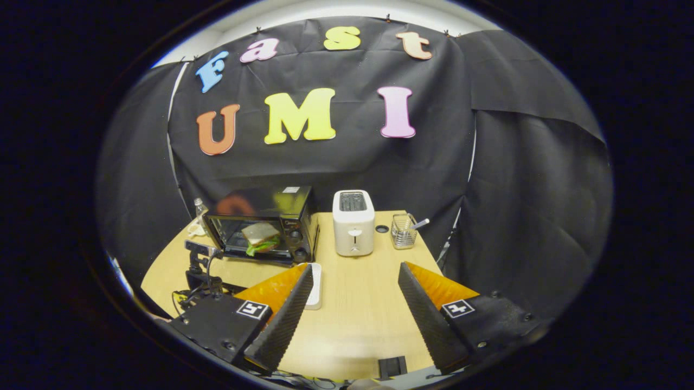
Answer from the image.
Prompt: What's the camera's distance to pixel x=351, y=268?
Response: 49.0 cm

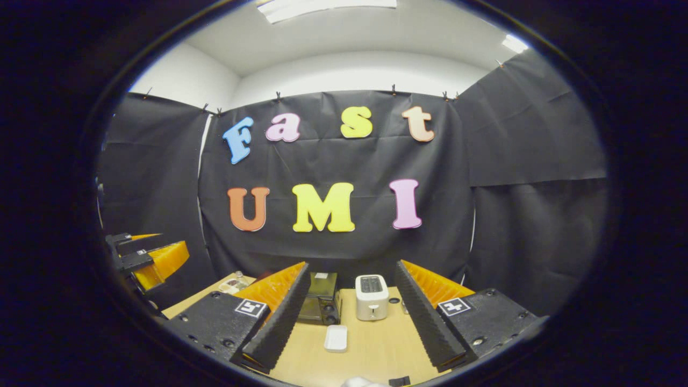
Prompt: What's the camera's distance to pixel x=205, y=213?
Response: 99.5 cm

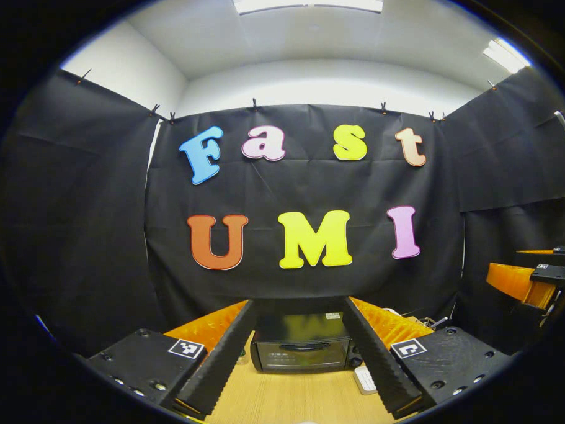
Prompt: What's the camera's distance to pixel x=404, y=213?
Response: 82.0 cm

